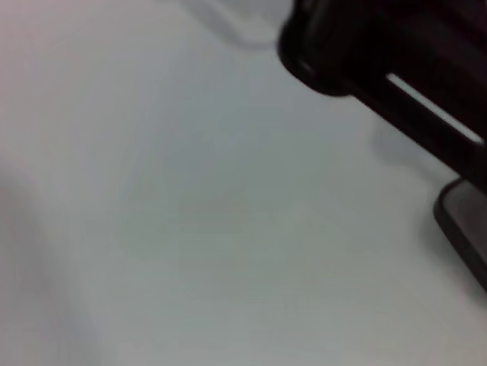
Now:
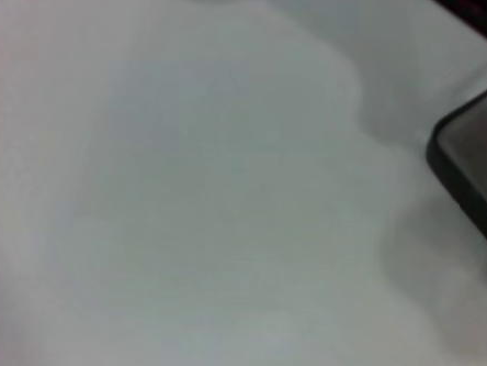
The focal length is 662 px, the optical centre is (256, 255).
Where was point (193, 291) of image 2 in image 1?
[236, 314]
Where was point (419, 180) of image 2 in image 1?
[426, 227]
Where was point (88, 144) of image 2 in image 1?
[152, 188]
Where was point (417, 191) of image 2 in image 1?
[424, 236]
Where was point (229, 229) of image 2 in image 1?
[267, 263]
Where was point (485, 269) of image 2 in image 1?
[478, 305]
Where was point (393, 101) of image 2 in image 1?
[407, 158]
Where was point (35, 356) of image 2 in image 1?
[108, 362]
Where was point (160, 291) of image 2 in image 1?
[209, 313]
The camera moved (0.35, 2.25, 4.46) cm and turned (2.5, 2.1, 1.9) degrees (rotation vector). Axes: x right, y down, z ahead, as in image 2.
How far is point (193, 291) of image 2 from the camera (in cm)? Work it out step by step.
In image 1: (236, 314)
Lens distortion: small
With the camera's turn undone = (236, 314) rotated by (-2.5, -2.1, -1.9) degrees = (214, 344)
Parallax in y = 344 - 291 = 53 px
Pixels from centre = 344 - 255 = 89 px
Depth = (focal length · move down - pixels from centre · move ahead) / parallax = (662 · 2.25 - 89 · 4.46) / 53 = (1489.5 - 396.94) / 53 = 1092.56 / 53 = 20.6 cm
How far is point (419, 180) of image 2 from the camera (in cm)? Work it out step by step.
In image 1: (426, 227)
Lens distortion: small
With the camera's turn undone = (426, 227) rotated by (-2.5, -2.1, -1.9) degrees = (400, 251)
Parallax in y = 251 - 180 = 71 px
Pixels from centre = 251 - 255 = -4 px
Depth = (focal length · move down - pixels from centre · move ahead) / parallax = (662 · 2.25 - (-4) · 4.46) / 71 = (1489.5 - (-17.84)) / 71 = 1507.34 / 71 = 21.2 cm
